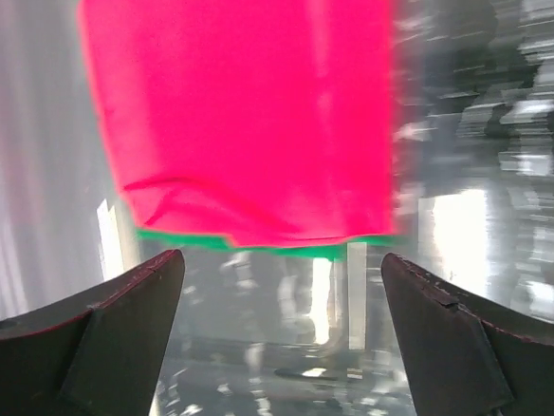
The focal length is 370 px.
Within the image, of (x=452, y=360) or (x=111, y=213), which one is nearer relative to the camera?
(x=452, y=360)

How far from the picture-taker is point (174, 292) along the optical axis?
0.140m

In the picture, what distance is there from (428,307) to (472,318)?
0.020 m

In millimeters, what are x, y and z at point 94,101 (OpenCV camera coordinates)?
(-160, -94, 328)

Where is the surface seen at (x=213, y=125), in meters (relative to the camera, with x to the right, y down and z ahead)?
(-0.046, -0.061, 0.276)

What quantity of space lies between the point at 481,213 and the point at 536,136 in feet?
0.209

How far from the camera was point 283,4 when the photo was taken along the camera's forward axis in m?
0.252

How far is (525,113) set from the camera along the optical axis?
25.0 cm

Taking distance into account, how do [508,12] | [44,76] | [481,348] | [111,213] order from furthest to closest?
[111,213] → [44,76] → [508,12] → [481,348]

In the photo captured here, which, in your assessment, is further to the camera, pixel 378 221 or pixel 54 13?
pixel 54 13

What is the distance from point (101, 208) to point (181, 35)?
6.89 inches

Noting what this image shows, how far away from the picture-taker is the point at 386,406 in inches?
12.52

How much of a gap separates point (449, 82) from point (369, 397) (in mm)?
267

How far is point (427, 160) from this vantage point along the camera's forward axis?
0.894 feet

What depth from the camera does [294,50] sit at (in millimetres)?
254

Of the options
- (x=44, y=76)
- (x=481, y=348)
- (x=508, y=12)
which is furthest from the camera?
(x=44, y=76)

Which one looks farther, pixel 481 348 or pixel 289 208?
pixel 289 208

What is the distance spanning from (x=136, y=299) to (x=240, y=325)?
24.8 cm

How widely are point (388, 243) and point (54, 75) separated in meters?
0.306

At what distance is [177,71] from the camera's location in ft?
0.905

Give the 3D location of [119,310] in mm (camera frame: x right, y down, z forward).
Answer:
(-40, 26, 94)

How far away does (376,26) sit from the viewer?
0.241 metres

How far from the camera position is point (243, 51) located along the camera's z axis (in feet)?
0.862
